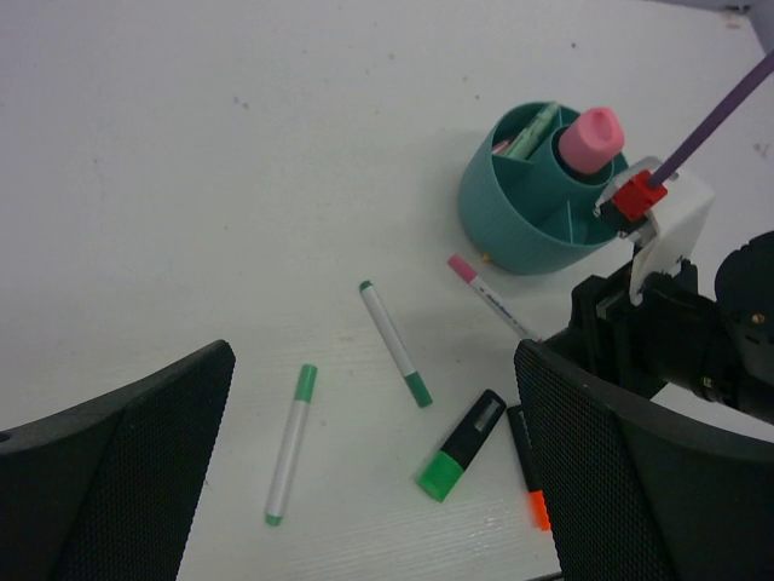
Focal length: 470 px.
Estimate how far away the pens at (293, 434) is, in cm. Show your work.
Real span ≈ 12.4 cm
Opposite edges: (271, 525), (311, 364)
Span in pixels = √((311 − 271)² + (525 − 364)²) = 166 px
Distance from the camera = focal length × real span ÷ span in pixels = 470 × 12.4 ÷ 166 = 35.1 cm
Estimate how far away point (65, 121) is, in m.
0.407
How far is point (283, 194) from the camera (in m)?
0.440
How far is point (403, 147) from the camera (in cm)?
49.5
